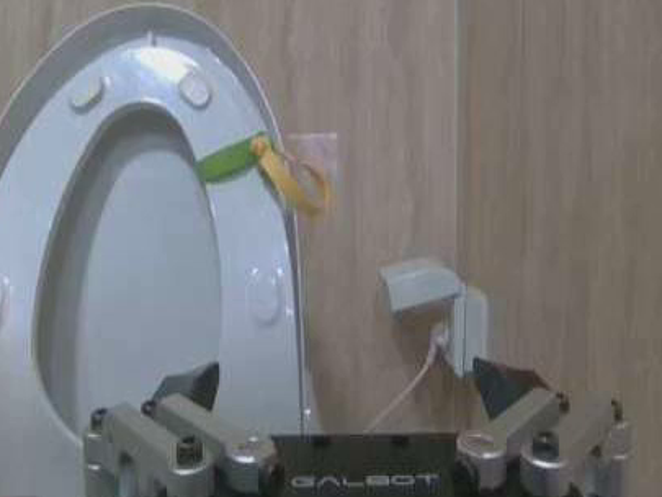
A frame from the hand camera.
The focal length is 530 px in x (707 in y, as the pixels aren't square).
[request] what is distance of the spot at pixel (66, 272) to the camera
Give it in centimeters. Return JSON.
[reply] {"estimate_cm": 60}
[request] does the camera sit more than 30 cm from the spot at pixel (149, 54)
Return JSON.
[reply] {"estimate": true}
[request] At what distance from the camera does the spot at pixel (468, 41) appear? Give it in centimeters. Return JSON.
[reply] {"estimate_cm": 89}
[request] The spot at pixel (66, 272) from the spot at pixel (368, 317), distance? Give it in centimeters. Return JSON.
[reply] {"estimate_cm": 53}
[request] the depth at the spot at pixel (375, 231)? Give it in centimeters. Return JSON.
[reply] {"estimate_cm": 96}
